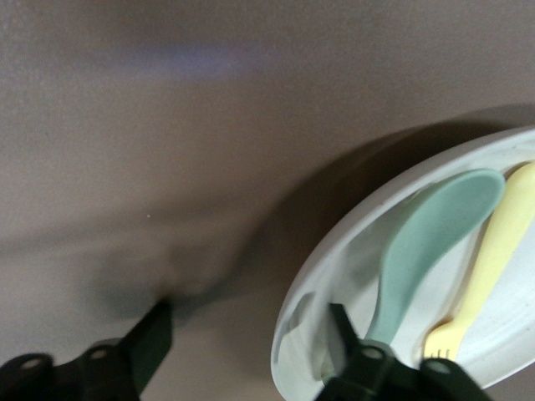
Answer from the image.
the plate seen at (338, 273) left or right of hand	right
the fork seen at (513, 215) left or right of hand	right
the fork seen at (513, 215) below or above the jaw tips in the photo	above
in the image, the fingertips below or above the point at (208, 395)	above
